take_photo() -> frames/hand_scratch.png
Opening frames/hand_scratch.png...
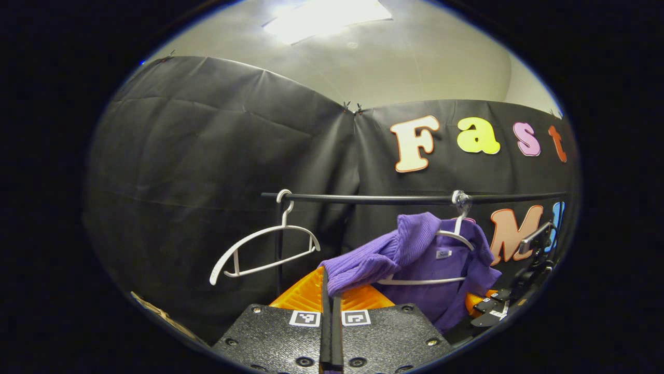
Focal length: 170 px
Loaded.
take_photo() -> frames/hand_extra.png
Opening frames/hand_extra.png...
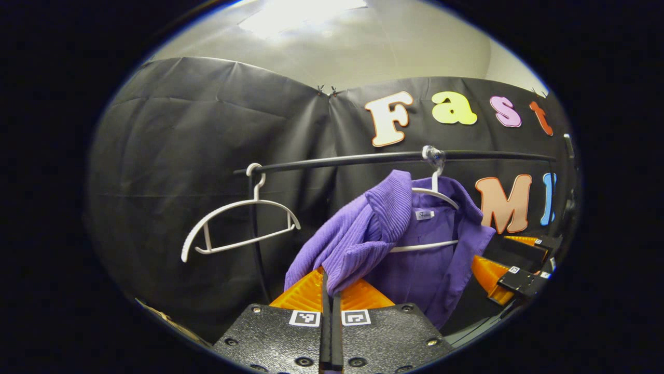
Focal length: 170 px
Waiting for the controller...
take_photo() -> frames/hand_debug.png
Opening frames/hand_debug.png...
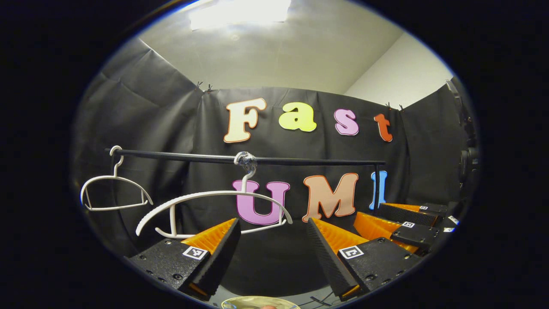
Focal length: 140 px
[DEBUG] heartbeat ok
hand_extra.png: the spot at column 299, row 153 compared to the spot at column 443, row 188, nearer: The spot at column 443, row 188
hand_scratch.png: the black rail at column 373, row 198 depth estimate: 274mm
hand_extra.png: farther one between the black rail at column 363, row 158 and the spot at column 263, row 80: The spot at column 263, row 80
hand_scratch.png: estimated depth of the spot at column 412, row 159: 714mm
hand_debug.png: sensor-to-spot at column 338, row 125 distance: 753mm
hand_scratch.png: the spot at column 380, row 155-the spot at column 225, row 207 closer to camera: The spot at column 225, row 207
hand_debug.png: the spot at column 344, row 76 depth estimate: 1563mm
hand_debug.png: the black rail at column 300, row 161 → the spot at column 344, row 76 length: 2146mm
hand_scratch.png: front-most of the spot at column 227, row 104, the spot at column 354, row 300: The spot at column 354, row 300
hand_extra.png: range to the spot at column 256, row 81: 558mm
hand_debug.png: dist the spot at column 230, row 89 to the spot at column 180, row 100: 418mm
